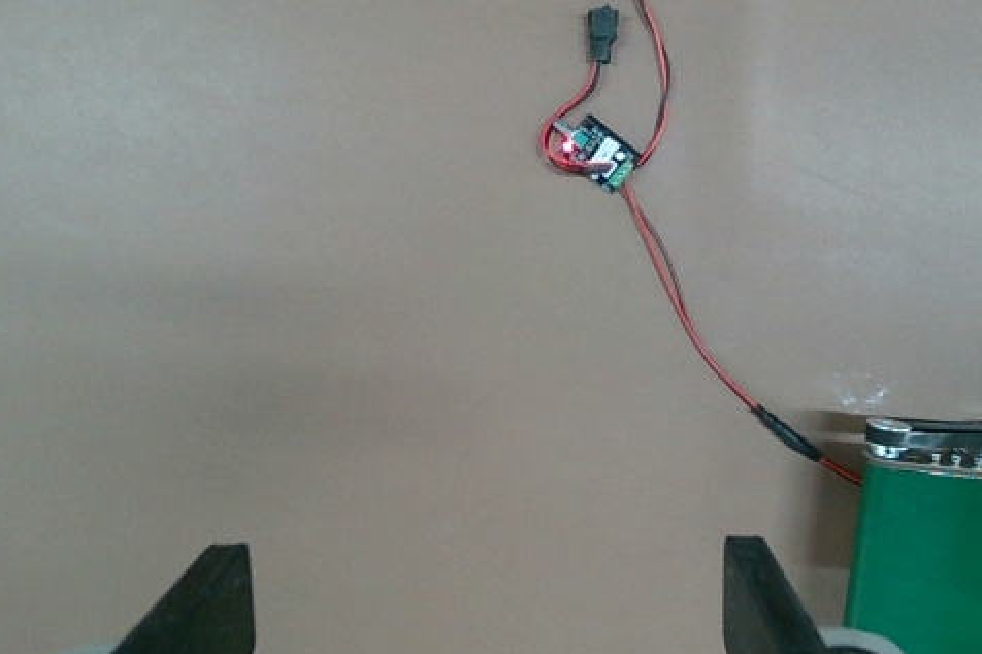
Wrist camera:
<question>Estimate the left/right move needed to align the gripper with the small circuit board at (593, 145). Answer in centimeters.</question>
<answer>4.5 right</answer>
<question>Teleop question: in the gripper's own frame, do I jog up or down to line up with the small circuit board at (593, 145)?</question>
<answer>up</answer>
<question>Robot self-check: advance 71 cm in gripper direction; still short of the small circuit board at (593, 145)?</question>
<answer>No.</answer>
